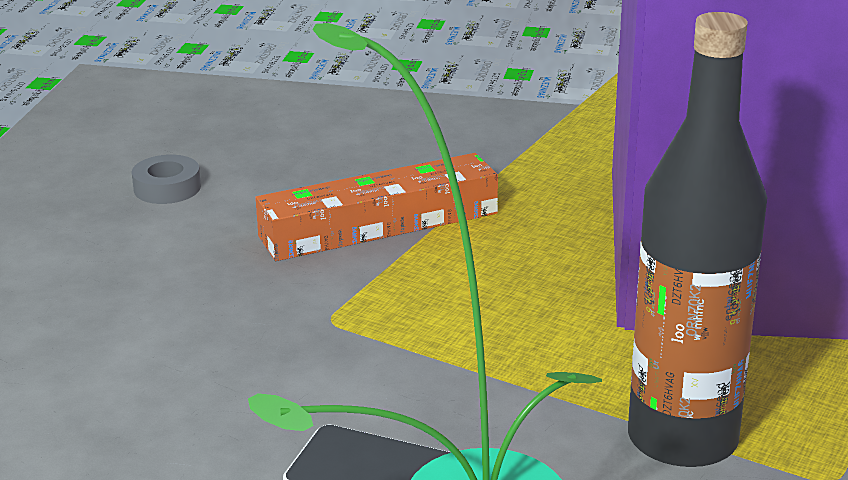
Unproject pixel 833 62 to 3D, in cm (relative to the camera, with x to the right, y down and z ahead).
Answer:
(27.9, -12.1, 102.9)

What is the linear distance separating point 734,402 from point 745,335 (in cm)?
5.1

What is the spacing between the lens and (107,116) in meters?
1.497

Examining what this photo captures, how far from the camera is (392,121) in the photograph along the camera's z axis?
1480 millimetres

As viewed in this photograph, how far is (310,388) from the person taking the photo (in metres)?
1.089

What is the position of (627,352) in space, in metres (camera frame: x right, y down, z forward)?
(0.152, 0.084, 1.125)

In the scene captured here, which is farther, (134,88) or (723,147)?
(134,88)

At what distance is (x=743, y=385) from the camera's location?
3.267 feet

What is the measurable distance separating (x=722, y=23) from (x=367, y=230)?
0.457 m

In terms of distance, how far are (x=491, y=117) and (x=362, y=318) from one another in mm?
383

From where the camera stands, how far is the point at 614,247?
49.46 inches

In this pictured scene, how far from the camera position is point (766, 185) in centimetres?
108.0

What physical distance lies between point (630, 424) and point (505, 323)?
165mm

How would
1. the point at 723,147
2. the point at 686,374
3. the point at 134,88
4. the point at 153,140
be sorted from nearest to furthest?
the point at 723,147, the point at 686,374, the point at 153,140, the point at 134,88

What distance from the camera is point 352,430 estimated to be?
40.59 inches

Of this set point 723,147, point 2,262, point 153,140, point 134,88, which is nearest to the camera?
point 723,147

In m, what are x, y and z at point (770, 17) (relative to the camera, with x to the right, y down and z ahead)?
(0.234, -0.150, 1.018)

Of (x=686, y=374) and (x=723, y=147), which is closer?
(x=723, y=147)

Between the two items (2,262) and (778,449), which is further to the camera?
(2,262)

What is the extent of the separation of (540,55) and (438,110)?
180.3cm

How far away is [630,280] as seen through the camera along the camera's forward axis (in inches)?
44.46

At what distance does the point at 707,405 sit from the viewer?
981 mm

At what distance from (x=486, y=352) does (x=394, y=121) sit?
414mm
